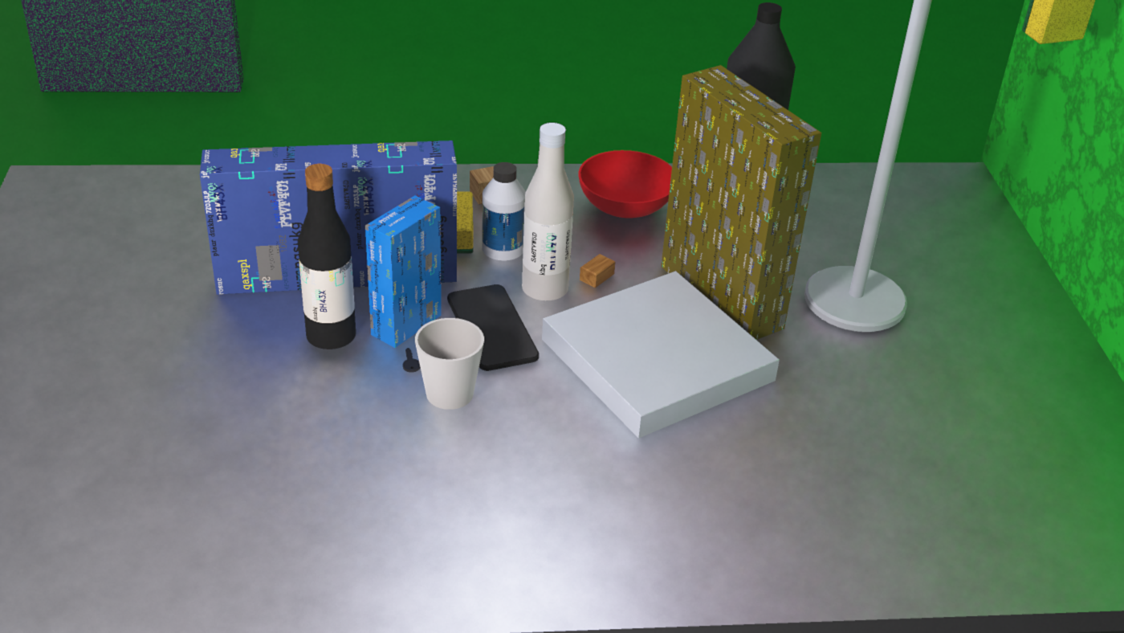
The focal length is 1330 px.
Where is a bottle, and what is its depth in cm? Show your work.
Location: (548, 221)
Edge pixels: (524, 210), (572, 213)
Span in pixels = sqrt((572 - 524)^2 + (213 - 210)^2) = 48 px
Actual span ≈ 5.9 cm
Distance from the camera = focal length * actual span / span in pixels = 1330 * 5.9 / 48 = 163.5 cm
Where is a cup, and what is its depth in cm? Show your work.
Location: (450, 374)
Edge pixels: (449, 318), (449, 409)
Span in pixels = 409 - 318 = 91 px
Actual span ≈ 10.4 cm
Distance from the camera = focal length * actual span / span in pixels = 1330 * 10.4 / 91 = 152.0 cm
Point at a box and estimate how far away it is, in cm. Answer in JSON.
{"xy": [404, 270], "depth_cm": 154.6}
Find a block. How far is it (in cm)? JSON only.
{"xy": [597, 271], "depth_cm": 170.3}
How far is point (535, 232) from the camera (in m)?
1.628
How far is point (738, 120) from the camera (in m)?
1.518
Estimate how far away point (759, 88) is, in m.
1.699
